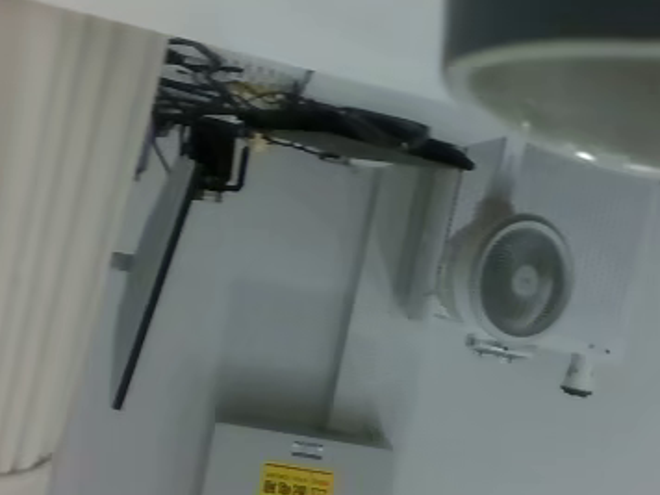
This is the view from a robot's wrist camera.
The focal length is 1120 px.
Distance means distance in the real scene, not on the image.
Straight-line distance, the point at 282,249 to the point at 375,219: 0.24 m.
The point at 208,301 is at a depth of 2.79 m.
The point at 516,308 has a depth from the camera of 2.08 m.
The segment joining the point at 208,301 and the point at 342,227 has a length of 0.38 m.
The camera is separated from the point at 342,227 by 2.81 m.
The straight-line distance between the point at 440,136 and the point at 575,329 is 1.19 m.
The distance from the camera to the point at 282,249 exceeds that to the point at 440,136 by 1.29 m.
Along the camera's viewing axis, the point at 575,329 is 2.57 m out.
